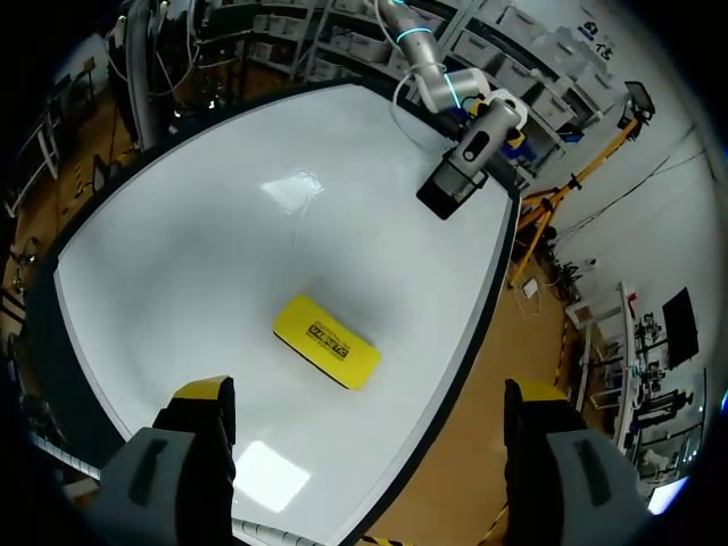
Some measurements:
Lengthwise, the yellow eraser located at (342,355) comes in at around 108 mm.
